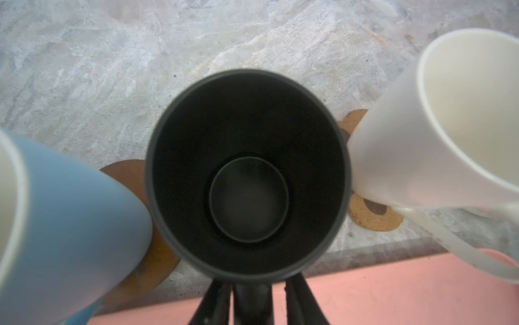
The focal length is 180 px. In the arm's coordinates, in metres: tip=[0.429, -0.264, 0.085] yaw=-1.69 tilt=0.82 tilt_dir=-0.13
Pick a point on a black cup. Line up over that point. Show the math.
Black cup: pixel (249, 174)
Where the gripper would land: (252, 259)
Gap right in the picture ≈ -0.003 m
Gap up in the picture ≈ 0.058 m
Picture right, in the arm's axes = (cos(yaw), sin(yaw)) = (cos(-1.69), sin(-1.69)) = (-0.119, -0.993)
Picture up, in the arm's axes = (-sin(yaw), cos(yaw)) = (0.993, -0.119)
Move = gap right × picture right + gap up × picture up = -0.003 × (-0.119, -0.993) + 0.058 × (0.993, -0.119) = (0.058, -0.004) m
New position = tip + move = (0.429, -0.264) + (0.058, -0.004) = (0.487, -0.268) m
Length of the move = √(0.058² + (-0.004)²) = 0.058 m
Already lined up (within 0.02 m)? 0.058 ≥ 0.02, so no
